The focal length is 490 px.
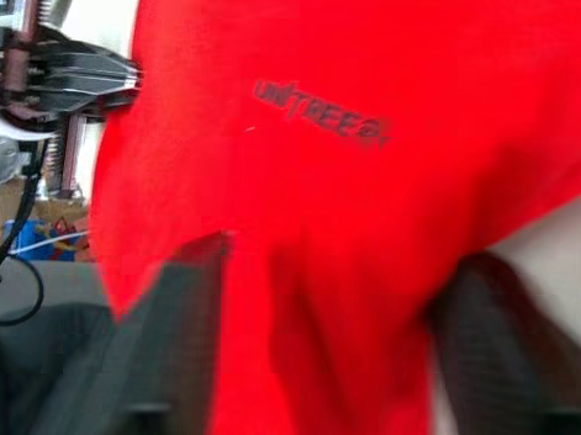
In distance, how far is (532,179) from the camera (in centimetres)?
7.8

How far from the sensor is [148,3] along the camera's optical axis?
207 mm

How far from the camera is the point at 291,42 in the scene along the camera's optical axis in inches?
4.87

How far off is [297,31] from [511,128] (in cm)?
6.6

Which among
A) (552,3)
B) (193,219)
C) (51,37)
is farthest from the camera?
(51,37)

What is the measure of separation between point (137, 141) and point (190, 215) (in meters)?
0.067

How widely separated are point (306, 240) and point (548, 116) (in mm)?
54

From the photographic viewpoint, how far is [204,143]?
16.6cm

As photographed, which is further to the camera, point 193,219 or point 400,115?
point 193,219

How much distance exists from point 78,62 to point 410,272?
21.1cm

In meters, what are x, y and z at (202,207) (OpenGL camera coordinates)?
(-0.030, 0.004, -0.165)

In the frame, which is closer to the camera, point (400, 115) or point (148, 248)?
point (400, 115)

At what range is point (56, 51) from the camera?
24.1 cm

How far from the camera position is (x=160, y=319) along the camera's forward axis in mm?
69

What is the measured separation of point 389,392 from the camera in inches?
3.54

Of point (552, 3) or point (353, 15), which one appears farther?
point (353, 15)

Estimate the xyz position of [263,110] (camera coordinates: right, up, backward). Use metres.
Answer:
(-0.007, 0.029, -0.131)

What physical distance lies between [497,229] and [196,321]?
2.02 inches

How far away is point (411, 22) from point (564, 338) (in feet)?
0.203

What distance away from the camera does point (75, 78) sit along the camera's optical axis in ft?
0.760

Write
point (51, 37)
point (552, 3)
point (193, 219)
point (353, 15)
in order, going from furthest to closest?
point (51, 37)
point (193, 219)
point (353, 15)
point (552, 3)

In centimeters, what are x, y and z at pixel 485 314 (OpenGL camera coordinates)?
(2.9, -1.4, -7.2)

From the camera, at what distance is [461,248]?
8.0 centimetres
